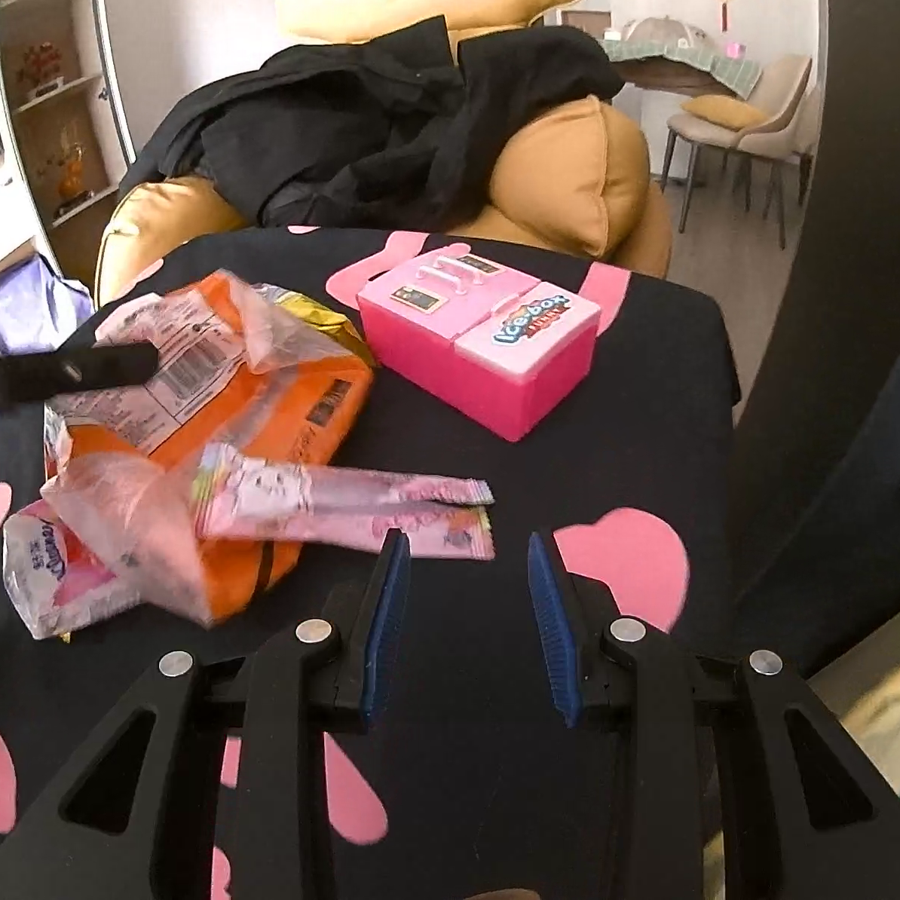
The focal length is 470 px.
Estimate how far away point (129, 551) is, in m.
0.123
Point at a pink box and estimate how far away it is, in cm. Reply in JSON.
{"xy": [494, 340], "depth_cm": 20.6}
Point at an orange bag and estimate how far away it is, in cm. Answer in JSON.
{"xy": [250, 378], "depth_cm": 20.2}
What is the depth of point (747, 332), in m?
1.227
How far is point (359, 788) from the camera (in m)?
0.119
